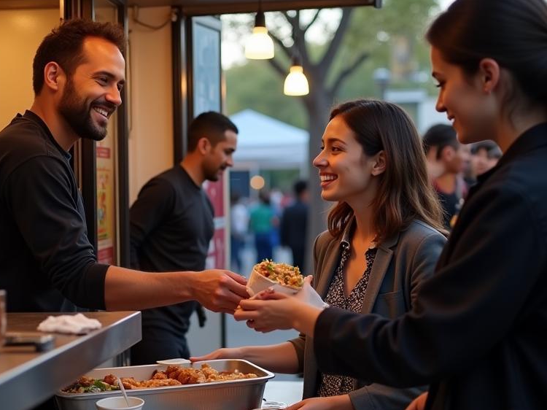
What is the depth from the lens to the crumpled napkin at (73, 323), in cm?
217.6
